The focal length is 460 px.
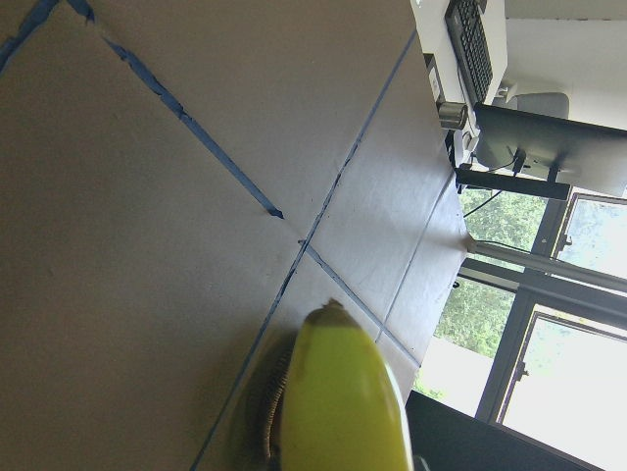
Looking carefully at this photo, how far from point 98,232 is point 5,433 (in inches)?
6.40

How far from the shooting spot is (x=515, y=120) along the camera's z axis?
954mm

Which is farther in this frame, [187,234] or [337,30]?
[337,30]

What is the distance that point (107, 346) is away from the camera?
1.284ft

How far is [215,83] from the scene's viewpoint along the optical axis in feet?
1.366

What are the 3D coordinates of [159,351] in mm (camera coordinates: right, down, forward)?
(-151, 111, 444)

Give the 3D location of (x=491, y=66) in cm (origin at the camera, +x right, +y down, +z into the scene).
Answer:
(54.4, -52.7, 139.6)

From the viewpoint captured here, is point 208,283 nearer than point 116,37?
No

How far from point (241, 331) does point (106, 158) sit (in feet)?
0.887

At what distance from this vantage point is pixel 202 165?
16.88 inches

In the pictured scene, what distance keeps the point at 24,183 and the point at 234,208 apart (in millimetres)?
208

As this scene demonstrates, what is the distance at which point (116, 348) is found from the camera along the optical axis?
15.74 inches

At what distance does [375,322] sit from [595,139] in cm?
56.0

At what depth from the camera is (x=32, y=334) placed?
1.097ft

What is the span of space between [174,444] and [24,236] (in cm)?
29.4

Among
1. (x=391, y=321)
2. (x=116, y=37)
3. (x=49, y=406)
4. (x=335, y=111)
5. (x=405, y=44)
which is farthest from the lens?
(x=391, y=321)

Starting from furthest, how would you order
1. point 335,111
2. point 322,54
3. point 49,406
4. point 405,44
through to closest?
point 405,44
point 335,111
point 322,54
point 49,406

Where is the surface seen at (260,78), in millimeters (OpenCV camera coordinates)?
(-55, -163, 463)

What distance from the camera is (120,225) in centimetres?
37.3

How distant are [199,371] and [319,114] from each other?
33.4 cm

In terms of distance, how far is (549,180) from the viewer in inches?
44.30

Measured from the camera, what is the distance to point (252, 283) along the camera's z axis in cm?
53.9

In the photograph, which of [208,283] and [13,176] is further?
[208,283]
